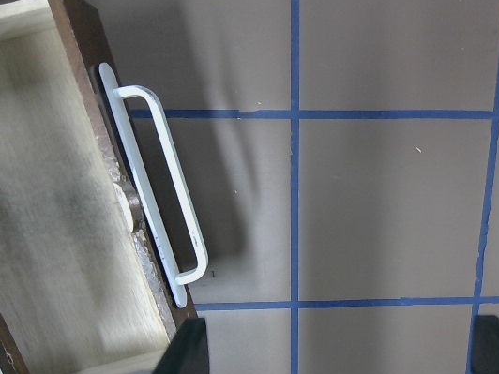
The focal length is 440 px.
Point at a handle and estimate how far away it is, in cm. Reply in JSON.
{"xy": [117, 94], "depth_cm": 33.6}
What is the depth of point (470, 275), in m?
0.563
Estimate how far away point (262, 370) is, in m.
0.577
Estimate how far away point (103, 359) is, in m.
0.455
